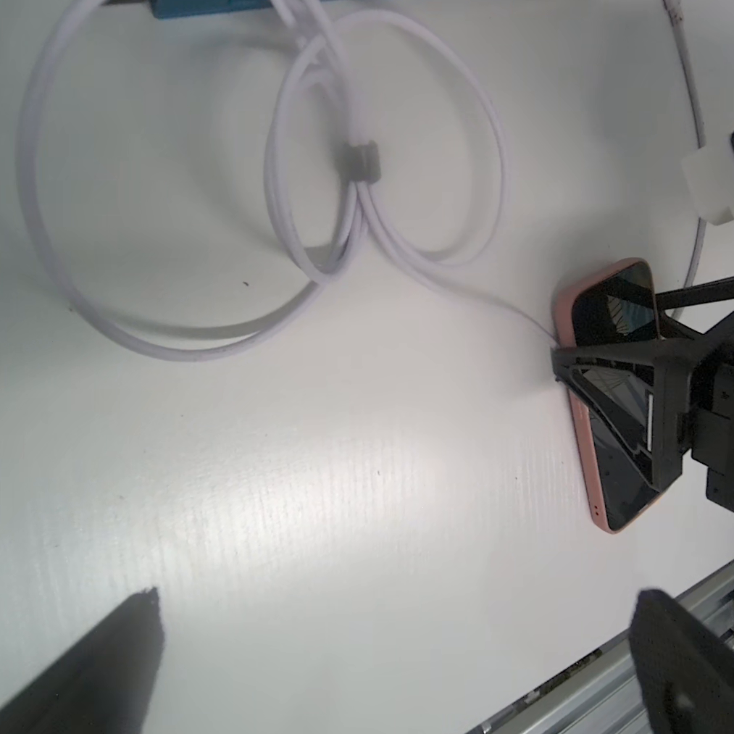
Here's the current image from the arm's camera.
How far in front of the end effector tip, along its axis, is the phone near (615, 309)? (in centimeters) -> 19.6
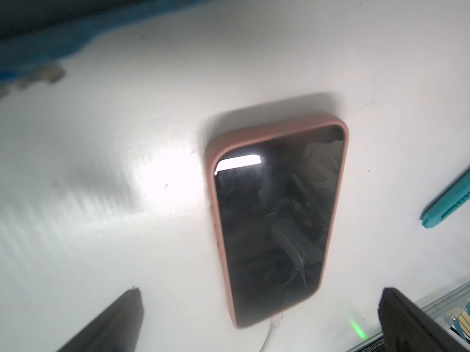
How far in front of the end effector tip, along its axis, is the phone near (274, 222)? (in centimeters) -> 4.4
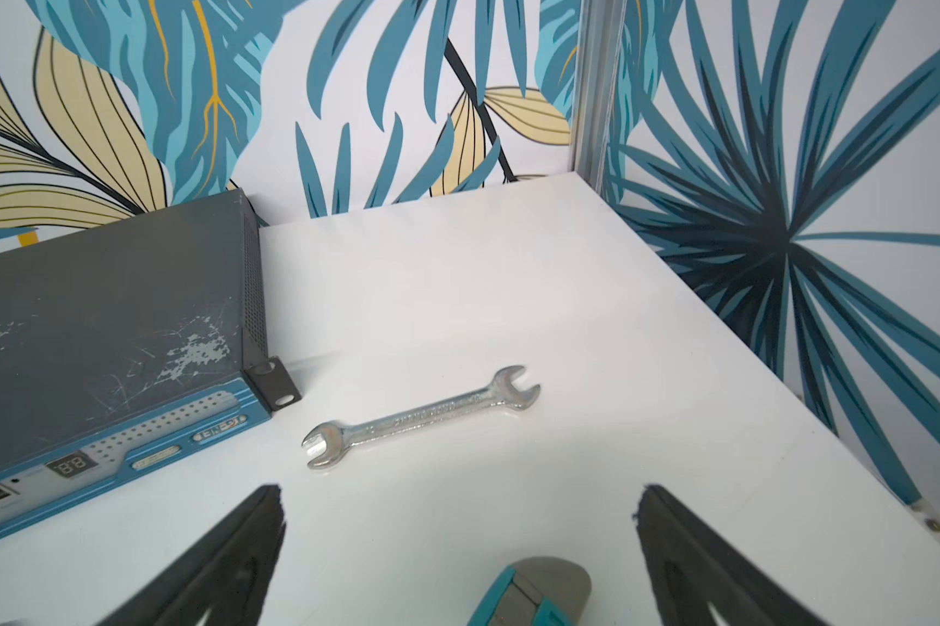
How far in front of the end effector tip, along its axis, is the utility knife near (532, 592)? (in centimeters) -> 2.4
